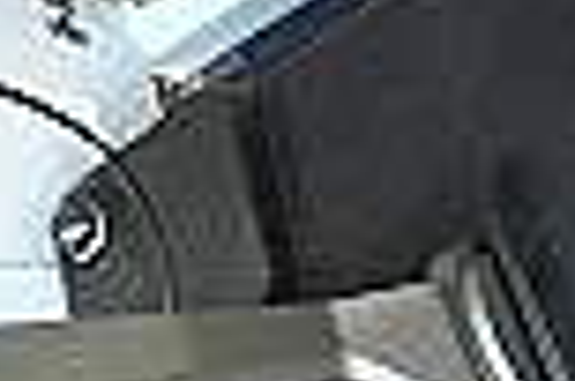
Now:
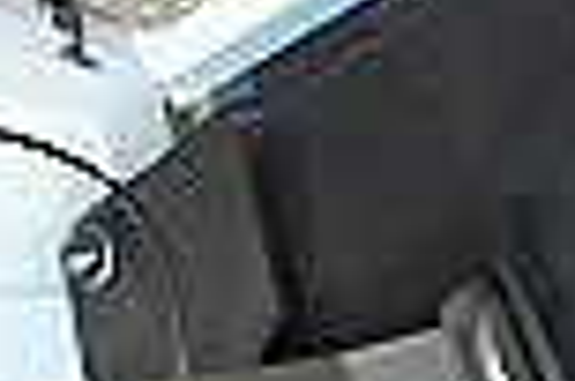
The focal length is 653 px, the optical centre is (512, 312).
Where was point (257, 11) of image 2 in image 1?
out of view
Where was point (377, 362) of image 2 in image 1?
[362, 310]
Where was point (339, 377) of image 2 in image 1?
[325, 324]
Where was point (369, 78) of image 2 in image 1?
[358, 45]
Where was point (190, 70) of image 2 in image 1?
[175, 48]
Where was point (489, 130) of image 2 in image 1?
[477, 92]
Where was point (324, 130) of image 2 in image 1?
[314, 98]
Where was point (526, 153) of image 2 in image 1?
[514, 114]
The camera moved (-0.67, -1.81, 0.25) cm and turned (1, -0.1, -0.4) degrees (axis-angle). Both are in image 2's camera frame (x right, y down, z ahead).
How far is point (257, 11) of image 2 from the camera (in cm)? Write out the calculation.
Same point in image 1: out of view, so can't triangulate
Depth ≈ 76.3 cm
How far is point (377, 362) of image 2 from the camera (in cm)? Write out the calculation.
Same point in image 1: (362, 310)
Lens distortion: small
With the camera's turn undone = (362, 310) rotated by (-1, 0.1, 0.4) degrees = (363, 320)
Disparity in y = 320 − 362 = -42 px
Pixels from centre = 320 − 312 = 8 px
Depth = (focal length × move down − pixels from centre × move ahead) / disparity = (653 × (-1.81) − 8 × 0.25) / (-42) = (-1181.93 − 2) / (-42) = -1183.93 / (-42) = 28.2 cm
